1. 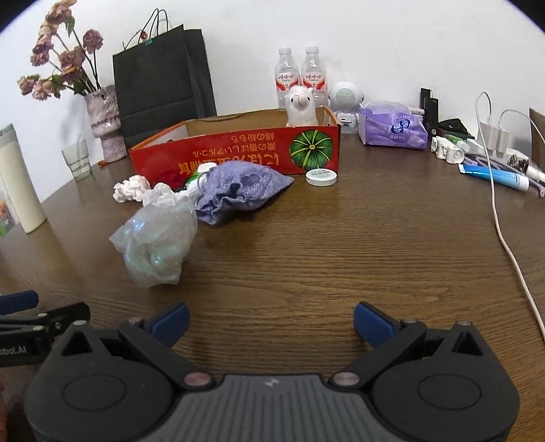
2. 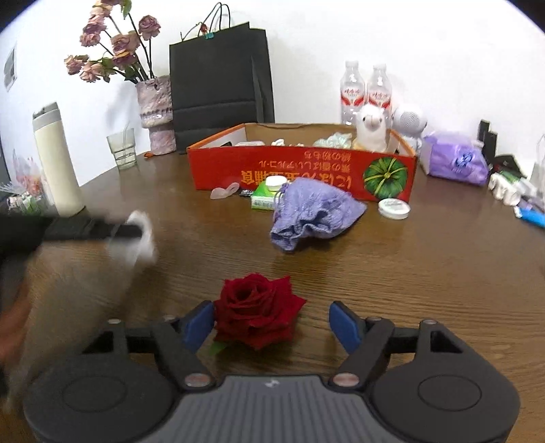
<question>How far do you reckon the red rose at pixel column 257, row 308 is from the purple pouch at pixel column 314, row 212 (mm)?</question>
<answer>~110 millimetres</answer>
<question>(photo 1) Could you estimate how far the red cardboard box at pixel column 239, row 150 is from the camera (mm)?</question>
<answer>~328 millimetres</answer>
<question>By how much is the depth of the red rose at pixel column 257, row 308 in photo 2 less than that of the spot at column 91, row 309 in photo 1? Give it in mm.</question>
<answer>48 millimetres</answer>
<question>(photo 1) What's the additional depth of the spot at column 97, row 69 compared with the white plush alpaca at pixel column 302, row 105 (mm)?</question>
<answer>~159 millimetres</answer>
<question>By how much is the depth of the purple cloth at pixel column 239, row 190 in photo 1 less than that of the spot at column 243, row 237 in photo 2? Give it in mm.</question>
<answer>36 millimetres</answer>
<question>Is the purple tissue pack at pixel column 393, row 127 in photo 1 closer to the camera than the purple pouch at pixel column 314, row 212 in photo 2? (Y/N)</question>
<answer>N</answer>
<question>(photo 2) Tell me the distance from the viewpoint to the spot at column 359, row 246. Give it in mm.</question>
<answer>~241 millimetres</answer>
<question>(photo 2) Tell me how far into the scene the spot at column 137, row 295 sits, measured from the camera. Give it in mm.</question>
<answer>~201 millimetres</answer>
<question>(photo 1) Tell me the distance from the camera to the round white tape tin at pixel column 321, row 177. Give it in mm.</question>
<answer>~311 millimetres</answer>
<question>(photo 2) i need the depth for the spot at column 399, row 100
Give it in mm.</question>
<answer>~492 millimetres</answer>
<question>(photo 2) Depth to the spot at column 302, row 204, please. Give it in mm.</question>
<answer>~232 millimetres</answer>
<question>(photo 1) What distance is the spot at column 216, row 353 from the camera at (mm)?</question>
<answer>~142 millimetres</answer>
